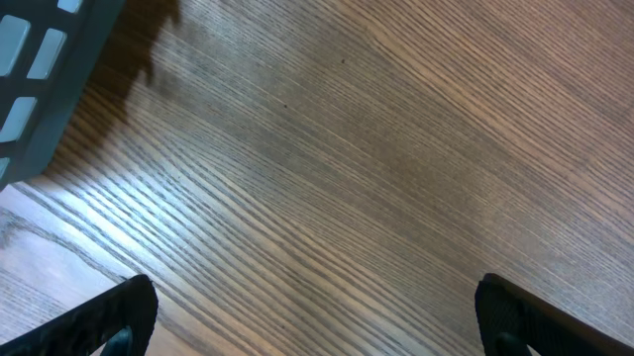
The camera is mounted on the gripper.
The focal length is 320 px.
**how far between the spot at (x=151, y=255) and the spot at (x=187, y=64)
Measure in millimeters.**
135

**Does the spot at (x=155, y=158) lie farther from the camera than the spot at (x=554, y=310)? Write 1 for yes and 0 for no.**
1

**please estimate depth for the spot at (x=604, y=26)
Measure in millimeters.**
191

